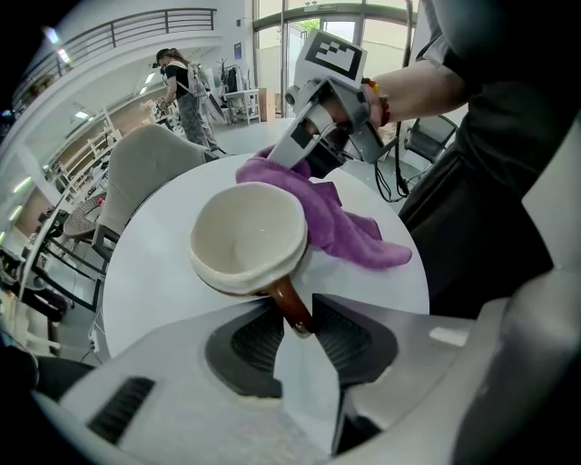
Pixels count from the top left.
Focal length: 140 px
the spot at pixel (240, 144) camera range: 198.6 centimetres.
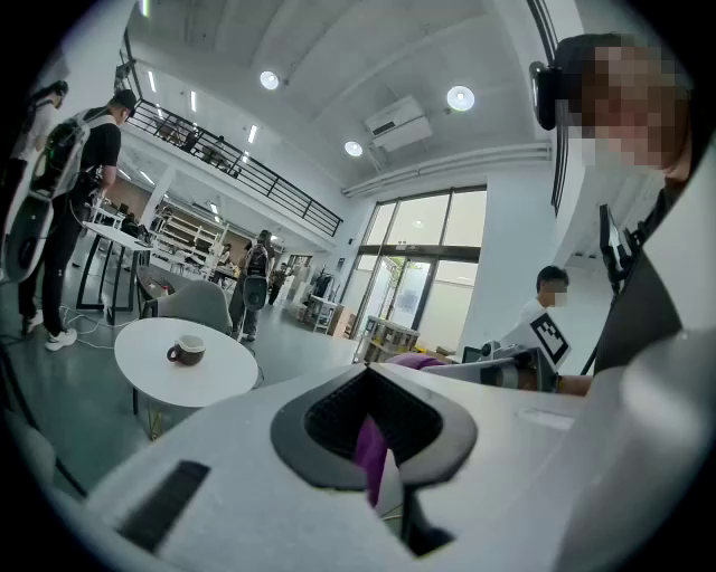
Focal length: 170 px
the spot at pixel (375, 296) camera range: 442.8 centimetres.
